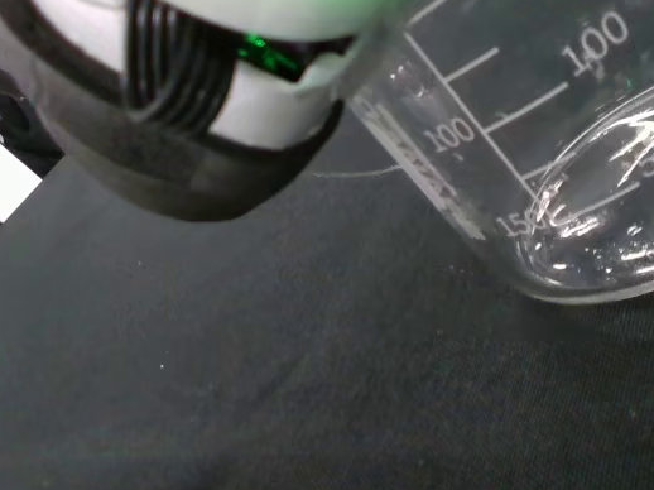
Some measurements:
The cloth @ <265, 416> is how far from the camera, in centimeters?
17.8 centimeters
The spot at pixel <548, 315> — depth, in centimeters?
13.9 centimeters
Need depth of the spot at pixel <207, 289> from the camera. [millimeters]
255 millimeters
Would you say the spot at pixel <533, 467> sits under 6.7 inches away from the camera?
yes
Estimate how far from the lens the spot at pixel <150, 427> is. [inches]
8.4 inches
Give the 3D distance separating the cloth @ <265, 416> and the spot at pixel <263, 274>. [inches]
2.5 inches
